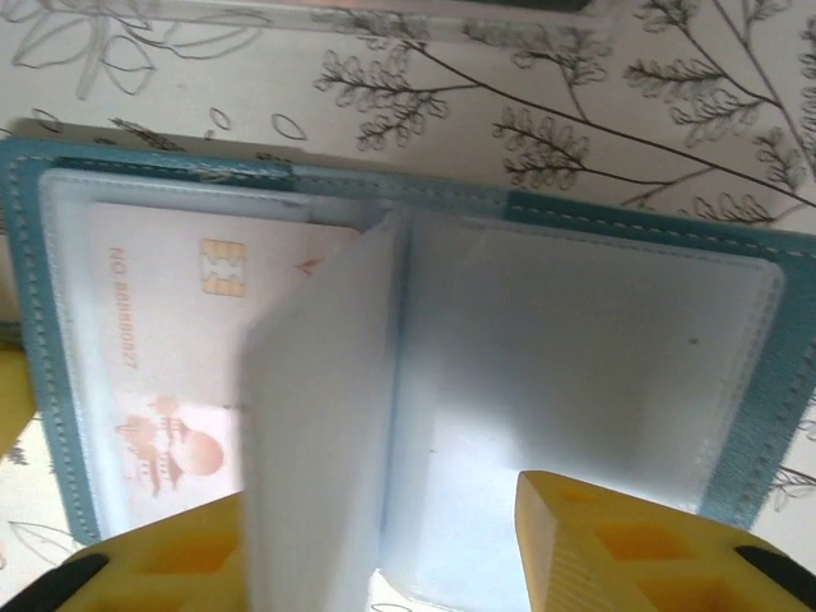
forward end effector travel left to the stitched teal card holder at <638, 211> (metres)	0.03
sideways alignment to the pale credit card at <166, 344> (metres)	0.05 to the left
left-right and up-down from the gripper axis to the stitched teal card holder at <638, 211> (metres)	0.04 to the right, 0.05 up
Image vertical correction to aim the jaws at the pale credit card at <166, 344>	up
